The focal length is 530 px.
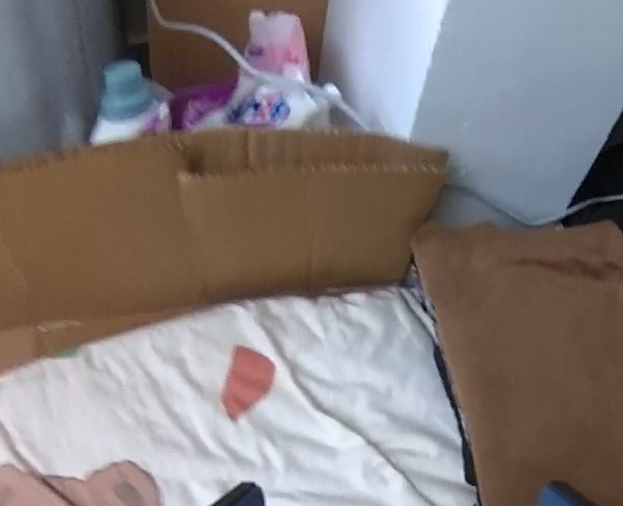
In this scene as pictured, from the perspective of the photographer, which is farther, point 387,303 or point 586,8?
point 387,303

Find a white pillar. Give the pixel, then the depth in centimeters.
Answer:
(512, 28), 38.1 centimeters

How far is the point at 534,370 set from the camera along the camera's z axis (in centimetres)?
39.7

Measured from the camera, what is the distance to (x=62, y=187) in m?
0.412

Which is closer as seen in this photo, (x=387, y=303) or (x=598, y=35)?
(x=598, y=35)

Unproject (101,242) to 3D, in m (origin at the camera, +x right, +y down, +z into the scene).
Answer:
(-0.193, -0.018, 0.456)

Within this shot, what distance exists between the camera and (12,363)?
0.493 m

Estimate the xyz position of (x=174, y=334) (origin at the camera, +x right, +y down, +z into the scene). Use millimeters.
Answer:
(-138, 75, 504)

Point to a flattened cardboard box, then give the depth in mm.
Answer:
[140,239], 459 mm

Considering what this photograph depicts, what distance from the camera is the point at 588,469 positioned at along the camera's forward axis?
0.359 metres

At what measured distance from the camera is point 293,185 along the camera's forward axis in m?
0.416

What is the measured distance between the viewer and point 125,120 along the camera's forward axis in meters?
0.463

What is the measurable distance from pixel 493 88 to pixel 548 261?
0.171 meters

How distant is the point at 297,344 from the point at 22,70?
14.53 inches

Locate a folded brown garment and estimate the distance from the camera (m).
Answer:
[562,379], 0.394 m

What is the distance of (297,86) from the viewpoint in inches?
17.82

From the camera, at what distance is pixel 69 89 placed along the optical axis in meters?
0.433

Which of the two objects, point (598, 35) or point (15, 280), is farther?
point (15, 280)

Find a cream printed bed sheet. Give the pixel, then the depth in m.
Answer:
(210, 436), 0.441 m

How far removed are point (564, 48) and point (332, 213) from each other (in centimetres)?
25.7

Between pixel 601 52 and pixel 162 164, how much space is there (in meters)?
0.395
